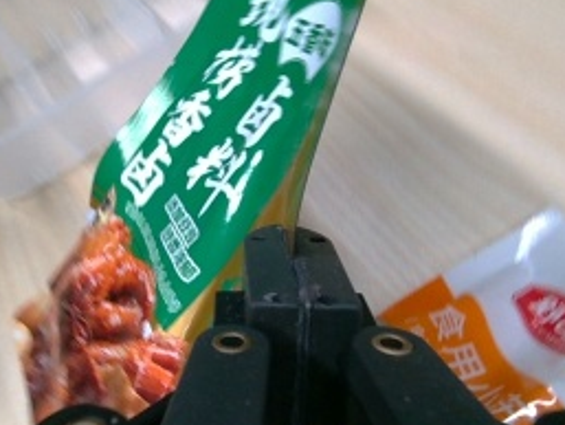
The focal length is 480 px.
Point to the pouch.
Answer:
[229,153]

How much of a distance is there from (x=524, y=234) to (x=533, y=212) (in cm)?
1.3

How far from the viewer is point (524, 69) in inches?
10.81

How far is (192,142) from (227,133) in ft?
0.06

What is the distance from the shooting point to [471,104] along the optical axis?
26.7 centimetres

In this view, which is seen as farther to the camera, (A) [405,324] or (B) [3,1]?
(B) [3,1]

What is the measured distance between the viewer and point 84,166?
286mm

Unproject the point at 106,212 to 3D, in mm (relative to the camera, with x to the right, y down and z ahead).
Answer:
(-75, 0, 196)

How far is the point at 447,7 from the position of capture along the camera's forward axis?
1.024 ft

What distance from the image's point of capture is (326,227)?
0.782ft

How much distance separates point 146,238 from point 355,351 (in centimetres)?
12.1

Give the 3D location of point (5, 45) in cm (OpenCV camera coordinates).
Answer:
(-20.1, -12.2, 33.1)

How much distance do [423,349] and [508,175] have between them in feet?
0.64

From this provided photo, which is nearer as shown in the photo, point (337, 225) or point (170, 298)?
point (170, 298)

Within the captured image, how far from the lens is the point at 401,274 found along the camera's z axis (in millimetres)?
219

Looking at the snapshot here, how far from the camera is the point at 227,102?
0.16 metres

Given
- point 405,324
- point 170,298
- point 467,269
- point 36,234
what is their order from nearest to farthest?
point 170,298 → point 405,324 → point 467,269 → point 36,234

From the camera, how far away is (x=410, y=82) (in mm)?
282
